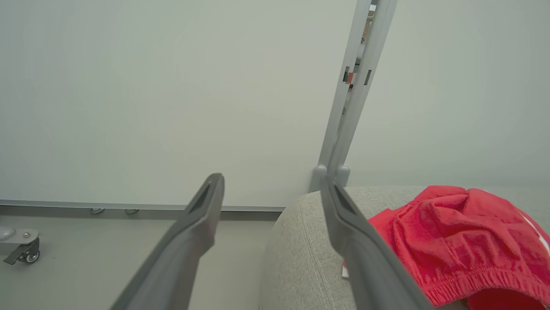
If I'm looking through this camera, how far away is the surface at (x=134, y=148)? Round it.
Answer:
Estimated at 59 centimetres.
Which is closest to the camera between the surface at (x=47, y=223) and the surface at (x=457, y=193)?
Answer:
Closer: the surface at (x=457, y=193)
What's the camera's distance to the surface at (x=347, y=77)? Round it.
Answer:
Maybe 59 centimetres.
